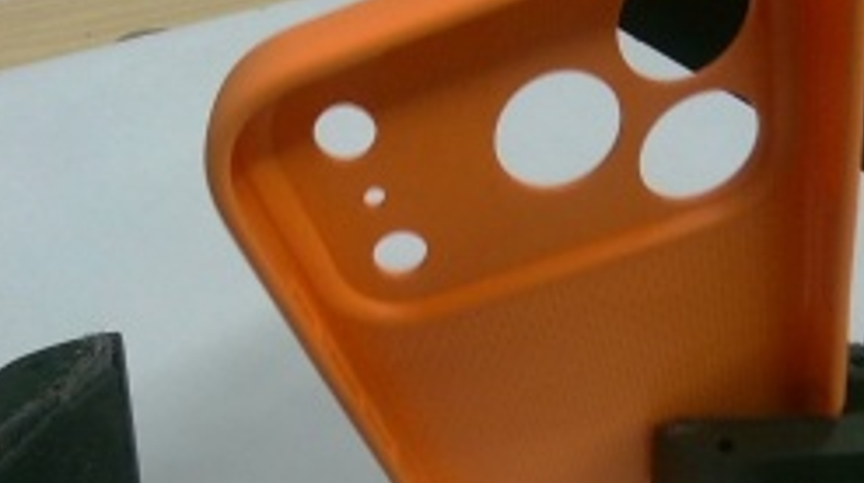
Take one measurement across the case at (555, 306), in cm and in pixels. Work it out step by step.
Actual span ≈ 7.9 cm
Opposite edges: (333, 392), (856, 191)
Apparent span = √((856 − 333)² + (392 − 191)²) = 560 px
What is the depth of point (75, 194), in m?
0.279
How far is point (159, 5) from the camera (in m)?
0.417
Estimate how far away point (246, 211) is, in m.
0.093
